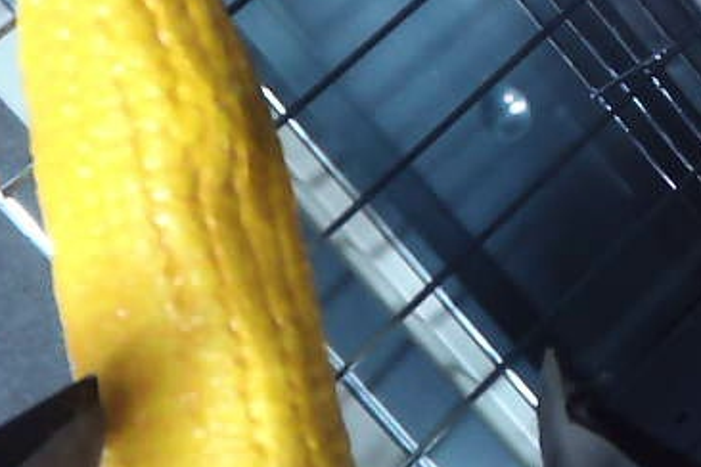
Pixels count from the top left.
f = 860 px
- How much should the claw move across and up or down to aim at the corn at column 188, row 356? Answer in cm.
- That's 1.9 cm left and 1.5 cm up.
